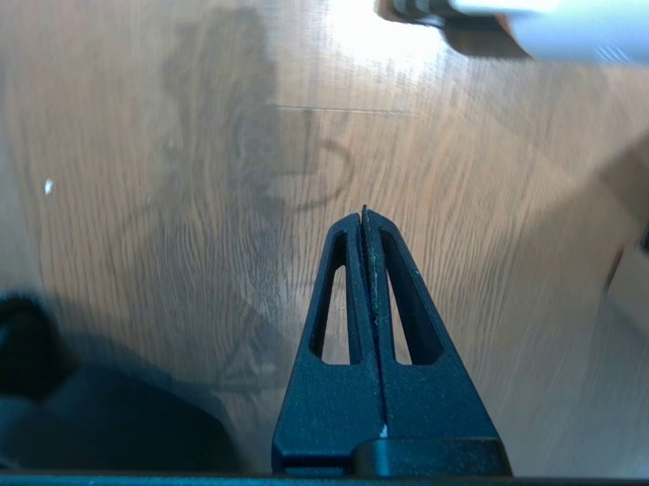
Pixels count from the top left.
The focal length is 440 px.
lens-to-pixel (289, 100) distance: 15.1 inches
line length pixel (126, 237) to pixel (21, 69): 6.7 inches
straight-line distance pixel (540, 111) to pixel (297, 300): 11.9 inches
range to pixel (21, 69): 14.6 inches
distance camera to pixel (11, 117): 15.2 inches
